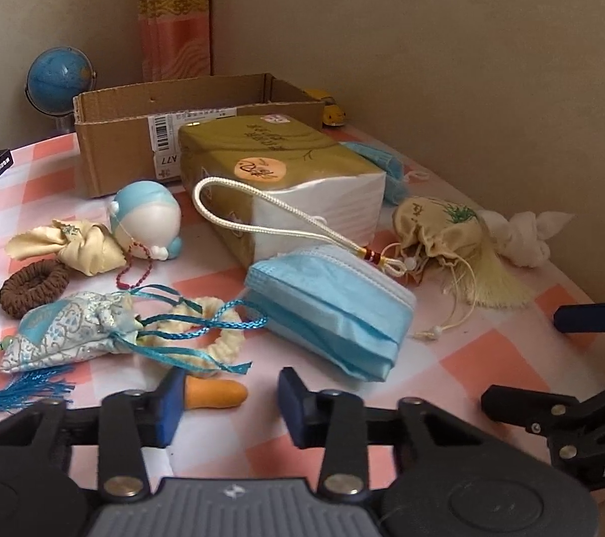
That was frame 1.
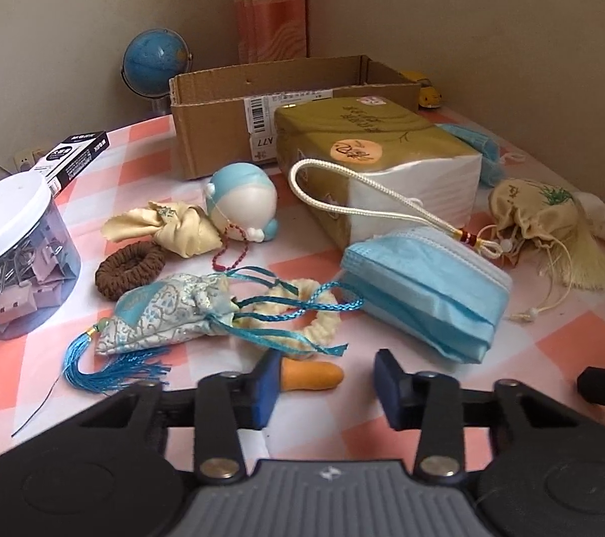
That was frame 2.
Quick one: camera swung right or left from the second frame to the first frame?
right

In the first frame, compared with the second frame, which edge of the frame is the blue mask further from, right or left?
right

